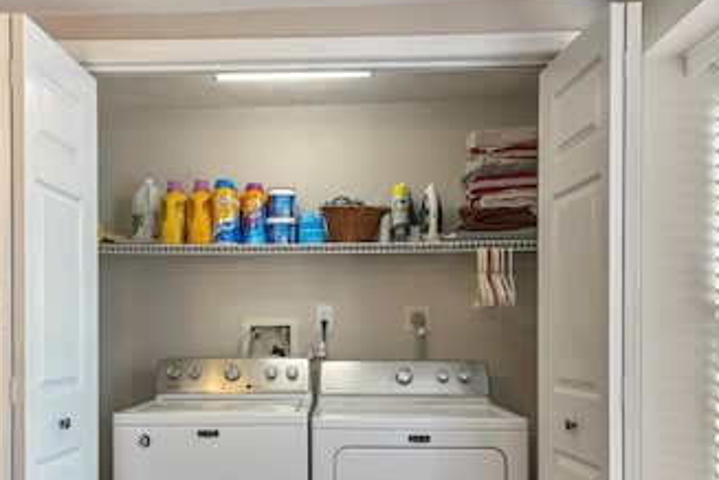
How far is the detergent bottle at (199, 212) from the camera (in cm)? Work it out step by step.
Endpoints: (199, 179), (199, 244)
True size ~ 24.6 cm
Apparent size = 244 - 179 = 65 px
Focal length ~ 630 px
Depth = focal length * true size / apparent size = 630 * 24.6 / 65 = 238.4 cm
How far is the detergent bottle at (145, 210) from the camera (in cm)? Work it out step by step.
Endpoints: (149, 177), (142, 242)
True size ~ 25.1 cm
Apparent size = sqrt((149 - 142)**2 + (242 - 177)**2) = 65 px
Depth = focal length * true size / apparent size = 630 * 25.1 / 65 = 243.3 cm
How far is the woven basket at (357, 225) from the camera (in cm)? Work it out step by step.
Endpoints: (320, 208), (386, 208)
True size ~ 24.9 cm
Apparent size = 386 - 320 = 66 px
Depth = focal length * true size / apparent size = 630 * 24.9 / 66 = 237.7 cm
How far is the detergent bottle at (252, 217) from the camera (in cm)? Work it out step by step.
Endpoints: (254, 182), (254, 245)
True size ~ 23.7 cm
Apparent size = 245 - 182 = 63 px
Depth = focal length * true size / apparent size = 630 * 23.7 / 63 = 237.0 cm
